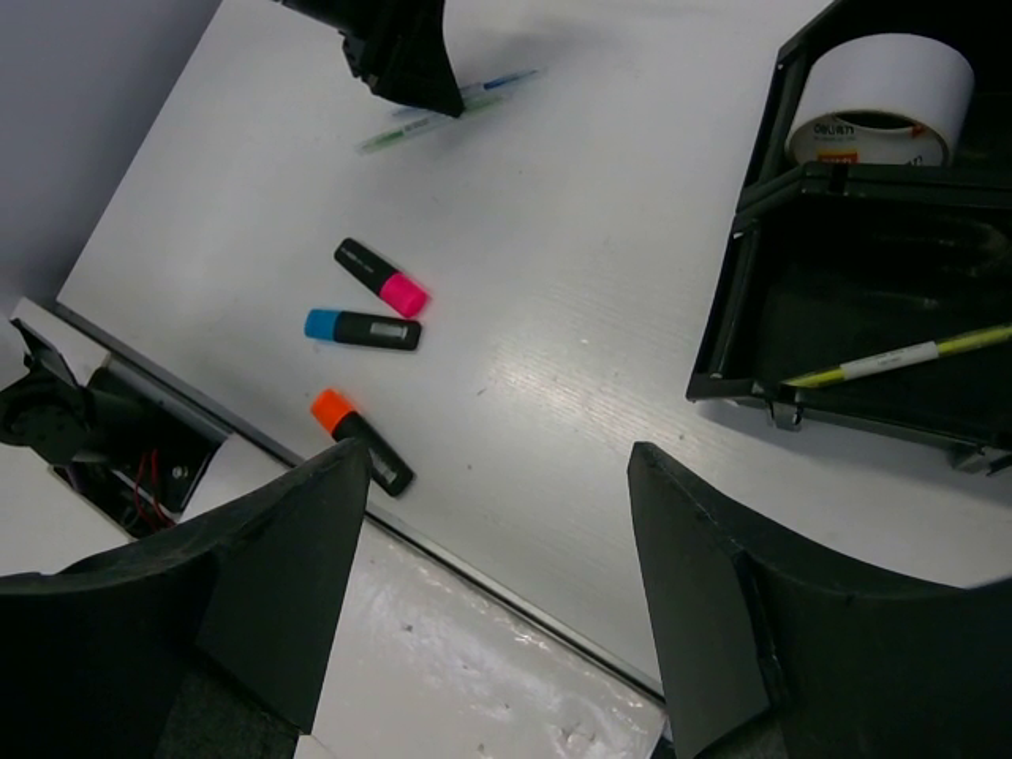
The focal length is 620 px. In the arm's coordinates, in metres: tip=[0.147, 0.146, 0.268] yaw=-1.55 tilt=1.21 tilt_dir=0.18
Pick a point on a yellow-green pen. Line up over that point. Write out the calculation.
Yellow-green pen: at (940, 348)
Where the gripper would land: (683, 523)
Offset right in the image ≈ 0.146 m
Offset up in the image ≈ 0.088 m
Image right, in the arm's axes = (cos(yaw), sin(yaw)) = (cos(-1.55), sin(-1.55)) = (0.021, -1.000)
Image up, in the arm's axes = (-sin(yaw), cos(yaw)) = (1.000, 0.021)
Move = offset right × image right + offset up × image up = 0.146 × (0.021, -1.000) + 0.088 × (1.000, 0.021) = (0.091, -0.144) m
Target = tip + move = (0.147, 0.146) + (0.091, -0.144) = (0.238, 0.002) m
Distance to move = √(0.091² + (-0.144)²) = 0.170 m
Lined up before moving (within 0.02 m)? 0.170 ≥ 0.02, so no
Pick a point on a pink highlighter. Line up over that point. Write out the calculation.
Pink highlighter: at (396, 288)
Where the gripper would land: (683, 523)
Offset right in the image ≈ -0.203 m
Offset up in the image ≈ 0.184 m
Image right, in the arm's axes = (cos(yaw), sin(yaw)) = (cos(-1.55), sin(-1.55)) = (0.021, -1.000)
Image up, in the arm's axes = (-sin(yaw), cos(yaw)) = (1.000, 0.021)
Move = offset right × image right + offset up × image up = -0.203 × (0.021, -1.000) + 0.184 × (1.000, 0.021) = (0.180, 0.207) m
Target = tip + move = (0.147, 0.146) + (0.180, 0.207) = (0.327, 0.353) m
Distance to move = √(0.180² + 0.207²) = 0.274 m
Lined up before moving (within 0.02 m)? 0.274 ≥ 0.02, so no
